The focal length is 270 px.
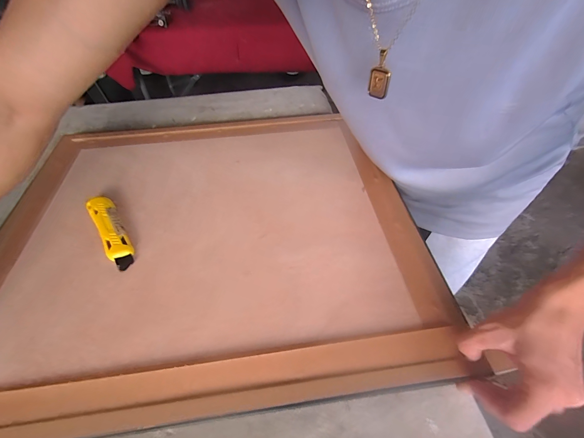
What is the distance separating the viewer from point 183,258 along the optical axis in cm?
36.9

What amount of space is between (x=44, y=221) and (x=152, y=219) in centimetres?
16.9

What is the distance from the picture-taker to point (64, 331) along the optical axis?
313mm

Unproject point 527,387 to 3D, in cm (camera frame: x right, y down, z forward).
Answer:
(19.4, 13.9, 22.3)

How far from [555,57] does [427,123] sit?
0.08m

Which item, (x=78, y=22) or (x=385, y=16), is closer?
(x=385, y=16)

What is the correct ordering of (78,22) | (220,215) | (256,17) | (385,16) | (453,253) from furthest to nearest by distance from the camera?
(256,17)
(453,253)
(220,215)
(78,22)
(385,16)

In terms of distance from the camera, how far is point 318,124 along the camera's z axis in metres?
0.57

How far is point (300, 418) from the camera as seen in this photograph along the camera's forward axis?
10.63 inches

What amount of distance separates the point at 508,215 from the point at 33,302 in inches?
27.90

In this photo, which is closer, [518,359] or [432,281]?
[518,359]

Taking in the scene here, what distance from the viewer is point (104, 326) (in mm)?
313

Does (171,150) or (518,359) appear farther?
(171,150)

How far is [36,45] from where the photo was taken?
7.41 inches

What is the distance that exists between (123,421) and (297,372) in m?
0.17

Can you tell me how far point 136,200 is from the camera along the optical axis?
1.449 ft

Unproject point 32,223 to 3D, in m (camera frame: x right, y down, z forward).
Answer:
(-0.389, 0.007, 0.407)

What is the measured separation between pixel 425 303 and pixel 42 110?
1.403 ft

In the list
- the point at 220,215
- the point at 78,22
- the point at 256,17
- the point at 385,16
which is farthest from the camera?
the point at 256,17

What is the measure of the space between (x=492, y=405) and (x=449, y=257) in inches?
13.06

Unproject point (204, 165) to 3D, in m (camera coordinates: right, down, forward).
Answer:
(-0.155, -0.094, 0.483)

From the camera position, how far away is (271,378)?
28.5 cm

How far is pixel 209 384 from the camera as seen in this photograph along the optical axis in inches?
11.08
